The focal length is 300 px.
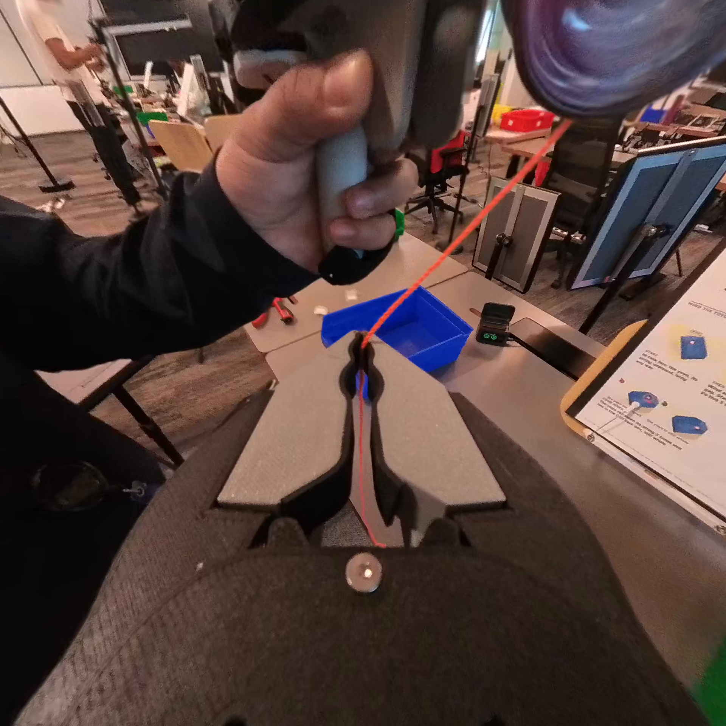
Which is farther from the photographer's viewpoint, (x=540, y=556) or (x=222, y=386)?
(x=222, y=386)

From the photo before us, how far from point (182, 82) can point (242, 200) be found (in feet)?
14.710

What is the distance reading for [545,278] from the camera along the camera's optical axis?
2.438 metres

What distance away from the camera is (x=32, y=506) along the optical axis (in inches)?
5.47

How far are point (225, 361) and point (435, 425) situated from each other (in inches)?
76.19

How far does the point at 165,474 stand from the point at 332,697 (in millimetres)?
319

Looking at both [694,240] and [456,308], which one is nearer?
[456,308]

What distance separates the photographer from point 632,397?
525 mm

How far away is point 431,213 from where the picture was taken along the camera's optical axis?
3.322 meters

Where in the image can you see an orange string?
(467, 231)

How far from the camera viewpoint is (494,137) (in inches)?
96.39

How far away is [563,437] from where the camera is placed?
0.615m

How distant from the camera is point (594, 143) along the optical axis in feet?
5.924

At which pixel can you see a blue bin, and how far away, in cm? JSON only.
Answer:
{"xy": [428, 334], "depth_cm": 83.2}

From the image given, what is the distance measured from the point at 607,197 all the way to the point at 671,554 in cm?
68.6

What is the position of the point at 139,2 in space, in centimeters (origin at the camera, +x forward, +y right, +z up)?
(264.9, -194.2, 313.9)

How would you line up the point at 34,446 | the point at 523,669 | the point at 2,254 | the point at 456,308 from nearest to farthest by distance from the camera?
the point at 523,669 < the point at 34,446 < the point at 2,254 < the point at 456,308

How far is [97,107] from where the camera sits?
282.9 cm

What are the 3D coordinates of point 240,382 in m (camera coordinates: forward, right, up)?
(1.708, -0.688, -0.107)

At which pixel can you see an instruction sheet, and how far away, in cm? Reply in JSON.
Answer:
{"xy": [667, 392], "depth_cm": 49.4}

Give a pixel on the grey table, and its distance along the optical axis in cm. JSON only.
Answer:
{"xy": [522, 392], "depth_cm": 69.6}
